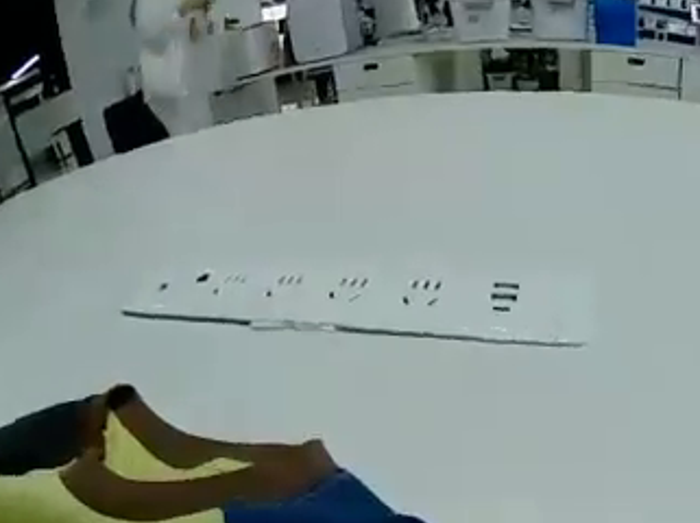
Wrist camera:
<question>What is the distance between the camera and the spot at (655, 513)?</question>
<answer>10.8 cm.</answer>
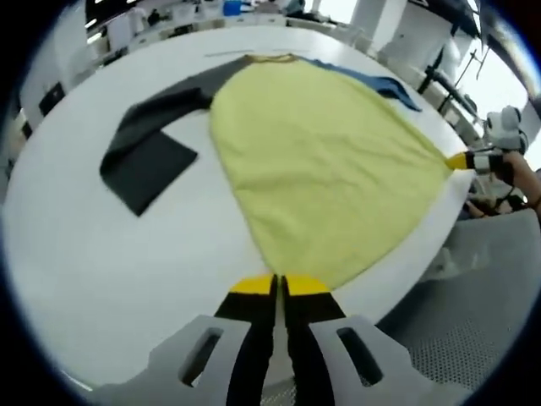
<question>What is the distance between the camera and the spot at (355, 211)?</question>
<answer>15.3 cm.</answer>
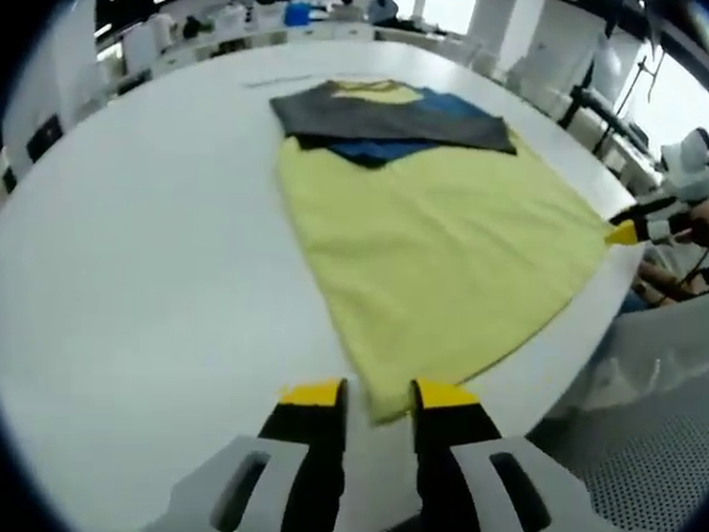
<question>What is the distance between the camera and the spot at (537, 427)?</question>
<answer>10.3 cm.</answer>
